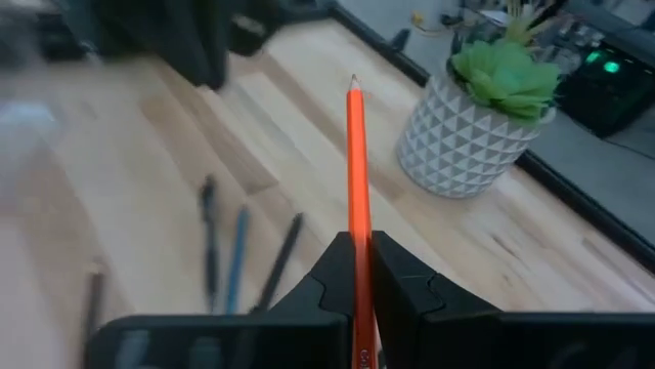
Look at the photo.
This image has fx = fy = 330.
Determine whether the thin orange-red pencil at x=356, y=163 or the green succulent at x=504, y=78 is closer to the camera.
The thin orange-red pencil

How far from the camera would you say the spot at x=422, y=26 is? Use inches.
Approximately 115.0 inches

What's the camera depth reading for the spot at x=438, y=299? Use inches.
Approximately 2.4 inches

